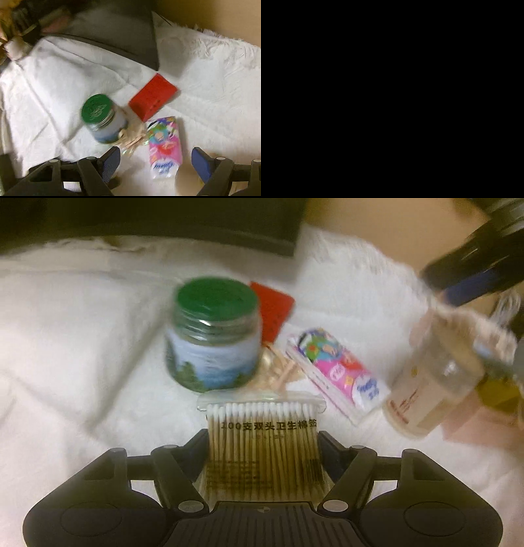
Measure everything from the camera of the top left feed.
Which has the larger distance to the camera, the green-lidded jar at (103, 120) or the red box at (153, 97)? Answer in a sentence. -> Of the green-lidded jar at (103, 120) and the red box at (153, 97), the camera is farther from the red box.
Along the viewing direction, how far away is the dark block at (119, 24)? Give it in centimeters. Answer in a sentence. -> The range from the camera to the dark block at (119, 24) is 28.8 cm.
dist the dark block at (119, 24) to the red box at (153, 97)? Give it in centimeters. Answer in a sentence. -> As the crow flies, the dark block at (119, 24) to the red box at (153, 97) is 16.5 cm.
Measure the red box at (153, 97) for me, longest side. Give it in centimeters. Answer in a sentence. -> End to end, the red box at (153, 97) spans about 9.7 cm.
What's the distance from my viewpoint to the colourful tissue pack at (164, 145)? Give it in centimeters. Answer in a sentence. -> From the viewpoint of this photo, the colourful tissue pack at (164, 145) is 28.1 cm away.
